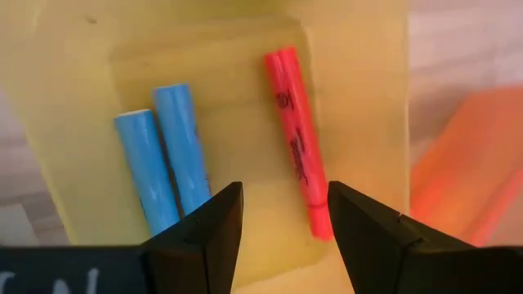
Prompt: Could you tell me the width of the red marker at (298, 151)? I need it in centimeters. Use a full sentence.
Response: The breadth of the red marker at (298, 151) is about 1.6 cm.

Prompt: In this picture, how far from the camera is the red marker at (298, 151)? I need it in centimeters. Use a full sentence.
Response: From the lens, the red marker at (298, 151) is about 14.9 cm away.

